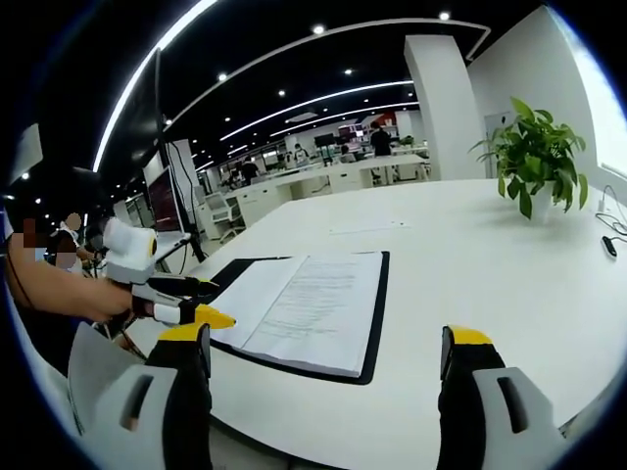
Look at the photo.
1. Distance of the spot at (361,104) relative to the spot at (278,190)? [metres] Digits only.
4.78
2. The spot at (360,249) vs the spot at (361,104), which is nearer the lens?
spot at (360,249)
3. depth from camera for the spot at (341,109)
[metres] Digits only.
5.52
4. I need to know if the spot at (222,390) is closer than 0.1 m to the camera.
no
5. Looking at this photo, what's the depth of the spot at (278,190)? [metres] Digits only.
2.80
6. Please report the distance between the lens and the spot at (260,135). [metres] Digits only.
5.54
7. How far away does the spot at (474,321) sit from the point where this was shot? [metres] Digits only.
0.22
